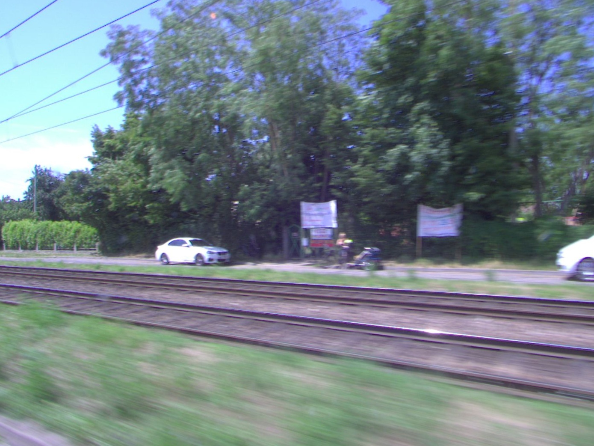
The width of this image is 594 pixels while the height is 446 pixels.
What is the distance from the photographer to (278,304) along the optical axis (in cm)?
860

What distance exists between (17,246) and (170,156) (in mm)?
27012

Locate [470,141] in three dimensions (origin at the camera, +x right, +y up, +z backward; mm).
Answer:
(7414, 3329, -17717)

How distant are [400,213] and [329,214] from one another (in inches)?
163

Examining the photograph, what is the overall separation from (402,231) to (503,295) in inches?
416

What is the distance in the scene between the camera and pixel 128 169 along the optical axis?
28.8 meters

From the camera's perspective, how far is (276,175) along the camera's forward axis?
79.8 feet

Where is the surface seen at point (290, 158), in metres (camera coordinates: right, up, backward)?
(-0.37, 3.57, -24.19)

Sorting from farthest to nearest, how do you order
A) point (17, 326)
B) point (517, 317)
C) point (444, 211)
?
1. point (444, 211)
2. point (517, 317)
3. point (17, 326)

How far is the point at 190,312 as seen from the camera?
27.7 feet

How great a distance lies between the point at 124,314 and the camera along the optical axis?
27.9 ft

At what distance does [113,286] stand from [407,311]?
29.4 ft

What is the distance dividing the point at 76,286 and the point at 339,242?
10.4 meters

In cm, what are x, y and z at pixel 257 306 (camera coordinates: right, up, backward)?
(-80, -164, -856)

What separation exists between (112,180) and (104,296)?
1904 cm

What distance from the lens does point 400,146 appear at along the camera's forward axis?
670 inches

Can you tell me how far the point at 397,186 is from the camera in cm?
1780

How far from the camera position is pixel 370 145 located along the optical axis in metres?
19.4

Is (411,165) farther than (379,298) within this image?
Yes

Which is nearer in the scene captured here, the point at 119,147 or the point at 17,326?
the point at 17,326

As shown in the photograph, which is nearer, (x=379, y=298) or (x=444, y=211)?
(x=379, y=298)

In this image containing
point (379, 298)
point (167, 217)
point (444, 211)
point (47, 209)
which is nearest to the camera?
point (379, 298)

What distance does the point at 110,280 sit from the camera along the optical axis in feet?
44.4
